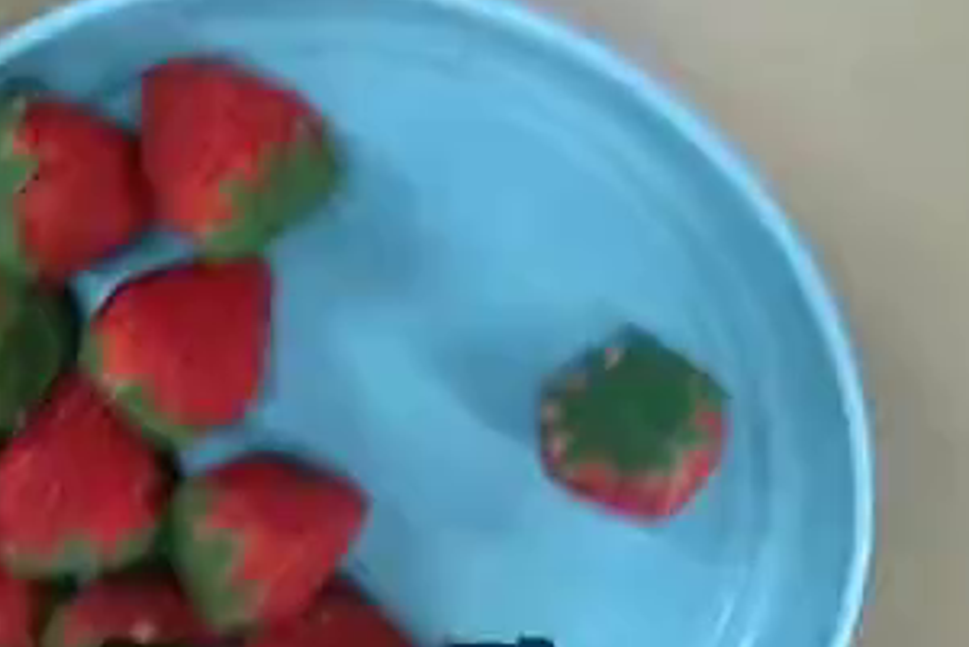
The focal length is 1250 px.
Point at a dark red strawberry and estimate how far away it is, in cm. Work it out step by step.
Location: (175, 342)
Opposite edges: (82, 352), (265, 352)
Span in pixels = 265 - 82 = 183 px
Actual span ≈ 3.1 cm
Distance from the camera = focal length × actual span / span in pixels = 1250 × 3.1 / 183 = 21.2 cm
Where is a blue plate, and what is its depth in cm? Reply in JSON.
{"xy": [725, 587], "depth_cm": 24.0}
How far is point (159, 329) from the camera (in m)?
0.210
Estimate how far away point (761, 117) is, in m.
0.223
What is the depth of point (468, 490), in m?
0.243
